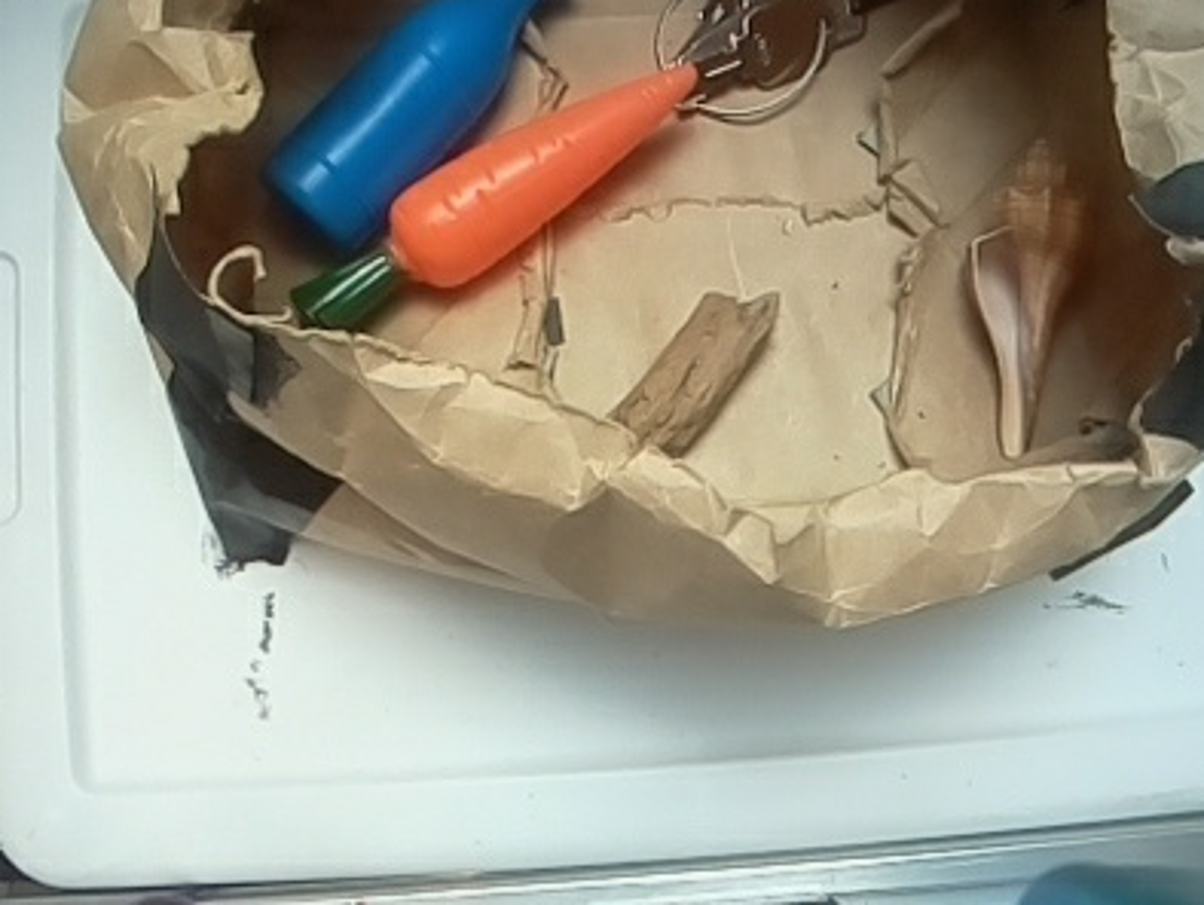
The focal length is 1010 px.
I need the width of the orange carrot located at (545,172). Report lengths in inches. 1.1 inches
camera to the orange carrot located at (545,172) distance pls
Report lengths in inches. 10.9 inches
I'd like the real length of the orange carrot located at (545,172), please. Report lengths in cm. 10.0 centimetres
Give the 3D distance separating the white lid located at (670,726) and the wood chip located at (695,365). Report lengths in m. 0.106 metres
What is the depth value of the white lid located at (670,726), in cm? 29.6 centimetres
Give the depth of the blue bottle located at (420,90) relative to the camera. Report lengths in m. 0.273 metres
